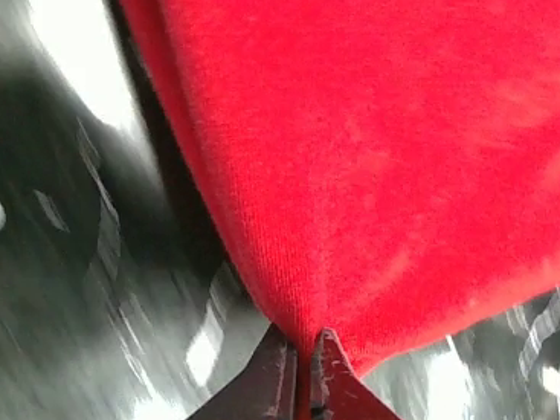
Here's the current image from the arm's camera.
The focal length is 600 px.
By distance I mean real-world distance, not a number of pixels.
Prompt: If I drew a straight line from the spot at [386, 84] to the spot at [521, 103], how long would it be?
Response: Around 47mm.

Prompt: What's the z-distance of the spot at [521, 103] from the camera?
Response: Around 166mm.

Prompt: Quick one: depth of the spot at [386, 84]?
Response: Around 145mm.

Prompt: closest to cam between the spot at [531, 110] and the spot at [226, 190]?
Response: The spot at [226, 190].

Prompt: How far off is the spot at [542, 173] from whoever took this picture?
Response: Around 175mm.

Prompt: Work out how far the spot at [322, 72] is from the spot at [542, 173].
Response: Around 81mm.

